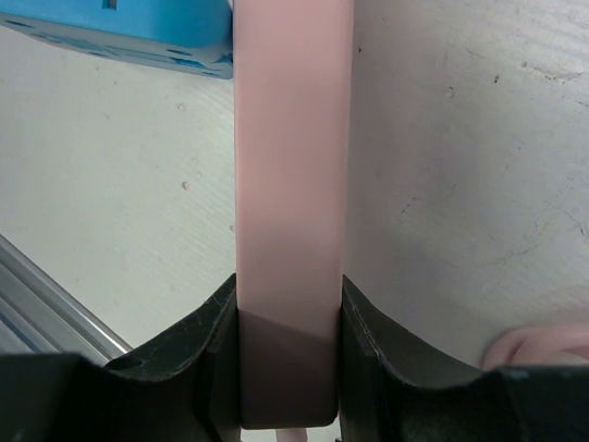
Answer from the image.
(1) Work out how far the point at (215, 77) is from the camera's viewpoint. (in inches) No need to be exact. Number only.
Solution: 7
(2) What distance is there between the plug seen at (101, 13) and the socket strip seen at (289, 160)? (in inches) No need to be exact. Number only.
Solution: 2
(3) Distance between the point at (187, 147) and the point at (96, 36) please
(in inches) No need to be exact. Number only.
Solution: 4
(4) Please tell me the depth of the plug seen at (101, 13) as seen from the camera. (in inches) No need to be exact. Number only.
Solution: 3
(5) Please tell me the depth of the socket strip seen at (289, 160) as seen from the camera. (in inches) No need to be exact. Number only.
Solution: 4
